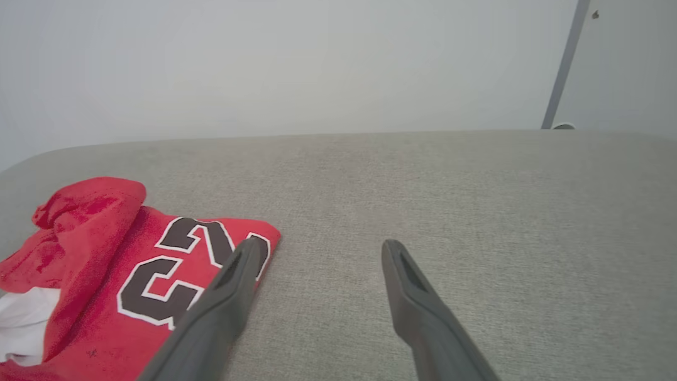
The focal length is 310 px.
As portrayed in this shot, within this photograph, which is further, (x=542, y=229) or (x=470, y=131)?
(x=470, y=131)

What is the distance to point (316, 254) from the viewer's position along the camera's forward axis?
247mm

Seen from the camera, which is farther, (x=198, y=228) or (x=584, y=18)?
(x=584, y=18)

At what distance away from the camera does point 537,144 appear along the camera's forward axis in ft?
1.161

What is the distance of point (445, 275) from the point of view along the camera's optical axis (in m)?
0.222

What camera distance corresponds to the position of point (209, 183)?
1.146 ft

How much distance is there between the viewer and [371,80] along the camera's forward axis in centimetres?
55.2

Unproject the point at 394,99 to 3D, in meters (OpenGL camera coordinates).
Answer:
(0.099, 0.162, -0.567)

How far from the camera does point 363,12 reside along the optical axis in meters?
0.491

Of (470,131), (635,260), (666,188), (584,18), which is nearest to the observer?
(635,260)

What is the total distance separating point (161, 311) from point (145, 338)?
0.64 inches

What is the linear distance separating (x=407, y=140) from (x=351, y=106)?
0.225 metres

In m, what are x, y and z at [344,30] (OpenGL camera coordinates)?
(0.010, 0.261, -0.511)

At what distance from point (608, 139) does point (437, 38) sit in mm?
271

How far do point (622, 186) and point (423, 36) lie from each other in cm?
34.2

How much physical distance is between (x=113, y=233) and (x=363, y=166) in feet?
0.779

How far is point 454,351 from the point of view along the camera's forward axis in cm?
6.9

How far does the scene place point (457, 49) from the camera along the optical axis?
0.504 m

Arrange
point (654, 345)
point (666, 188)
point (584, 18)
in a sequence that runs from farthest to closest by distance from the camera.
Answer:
point (584, 18) > point (666, 188) > point (654, 345)

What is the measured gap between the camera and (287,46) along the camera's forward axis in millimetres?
538

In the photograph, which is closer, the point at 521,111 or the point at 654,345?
the point at 654,345

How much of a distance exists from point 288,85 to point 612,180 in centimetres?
48.4

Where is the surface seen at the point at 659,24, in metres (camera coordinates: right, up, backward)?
(0.524, 0.272, -0.514)
